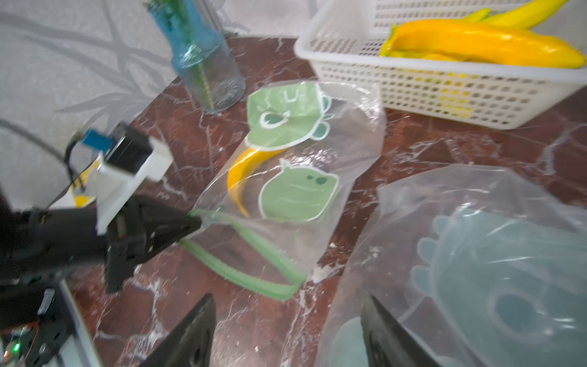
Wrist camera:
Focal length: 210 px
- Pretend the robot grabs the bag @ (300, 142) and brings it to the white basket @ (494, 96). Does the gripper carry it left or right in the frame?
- right
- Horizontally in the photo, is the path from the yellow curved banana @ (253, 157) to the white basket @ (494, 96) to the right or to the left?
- right
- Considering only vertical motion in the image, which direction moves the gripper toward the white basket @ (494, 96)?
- up
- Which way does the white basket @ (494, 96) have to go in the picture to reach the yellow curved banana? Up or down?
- down
